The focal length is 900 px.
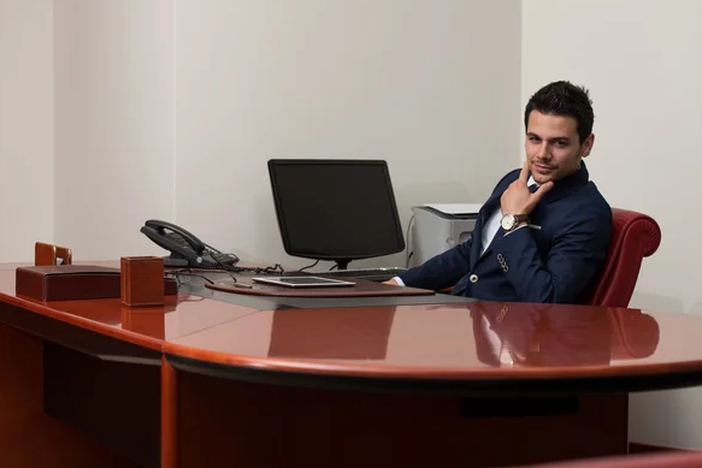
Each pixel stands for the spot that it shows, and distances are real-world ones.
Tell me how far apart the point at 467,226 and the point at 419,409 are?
2188mm

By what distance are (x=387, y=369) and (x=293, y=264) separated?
266 centimetres

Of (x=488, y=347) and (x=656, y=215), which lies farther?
(x=656, y=215)

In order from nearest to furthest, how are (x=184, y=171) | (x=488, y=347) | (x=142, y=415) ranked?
1. (x=488, y=347)
2. (x=142, y=415)
3. (x=184, y=171)

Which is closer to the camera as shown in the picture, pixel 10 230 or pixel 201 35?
pixel 201 35

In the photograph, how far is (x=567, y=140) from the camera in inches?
104

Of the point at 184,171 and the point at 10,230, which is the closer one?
the point at 184,171

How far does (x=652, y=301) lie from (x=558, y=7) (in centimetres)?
144

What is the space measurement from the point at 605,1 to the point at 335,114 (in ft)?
4.13

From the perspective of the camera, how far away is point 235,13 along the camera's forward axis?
3573mm

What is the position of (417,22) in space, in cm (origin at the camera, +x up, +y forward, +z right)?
(97, 410, 30)

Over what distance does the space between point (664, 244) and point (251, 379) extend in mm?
2723

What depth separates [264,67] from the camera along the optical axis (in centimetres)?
366

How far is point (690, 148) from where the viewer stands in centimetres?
345

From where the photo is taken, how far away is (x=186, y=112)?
3.48m

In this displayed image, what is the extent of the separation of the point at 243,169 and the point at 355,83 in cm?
67

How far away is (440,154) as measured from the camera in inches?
165

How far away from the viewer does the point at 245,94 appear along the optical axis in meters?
3.61

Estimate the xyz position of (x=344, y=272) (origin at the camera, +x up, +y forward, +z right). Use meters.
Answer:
(-0.14, 3.25, -0.02)

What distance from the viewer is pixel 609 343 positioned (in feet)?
4.64

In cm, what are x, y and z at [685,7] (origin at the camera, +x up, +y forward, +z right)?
(87, 347, 129)

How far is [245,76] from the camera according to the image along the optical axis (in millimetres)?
3608

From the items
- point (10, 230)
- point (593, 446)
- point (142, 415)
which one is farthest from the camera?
point (10, 230)
